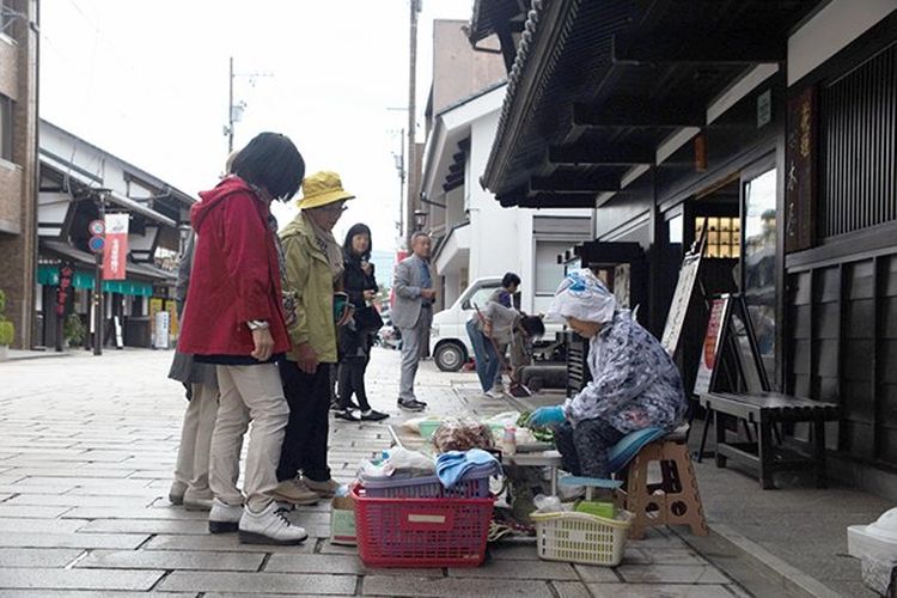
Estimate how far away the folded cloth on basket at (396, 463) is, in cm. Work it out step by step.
Endpoints: (358, 465), (434, 460)
True span ≈ 34.2 cm
Apparent span = √((434 − 358)² + (465 − 460)²) = 76 px
Focal length ≈ 880 px
Distance = focal length × true span ÷ apparent span = 880 × 34.2 ÷ 76 = 396.0 cm
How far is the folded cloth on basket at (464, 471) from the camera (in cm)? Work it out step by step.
Endpoints: (436, 474), (497, 457)
True span ≈ 28.0 cm
Apparent span = √((497 − 436)² + (474 − 457)²) = 63 px
Distance = focal length × true span ÷ apparent span = 880 × 28.0 ÷ 63 = 391.1 cm
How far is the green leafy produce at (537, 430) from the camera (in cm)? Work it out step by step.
Endpoints: (519, 414), (552, 441)
True span ≈ 23.4 cm
Apparent span = √((552 − 519)² + (441 − 414)²) = 43 px
Distance = focal length × true span ÷ apparent span = 880 × 23.4 ÷ 43 = 478.9 cm
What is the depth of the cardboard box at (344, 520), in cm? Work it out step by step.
Endpoints: (343, 495), (343, 545)
True span ≈ 24.2 cm
Apparent span = 545 − 495 = 50 px
Distance = focal length × true span ÷ apparent span = 880 × 24.2 ÷ 50 = 425.9 cm
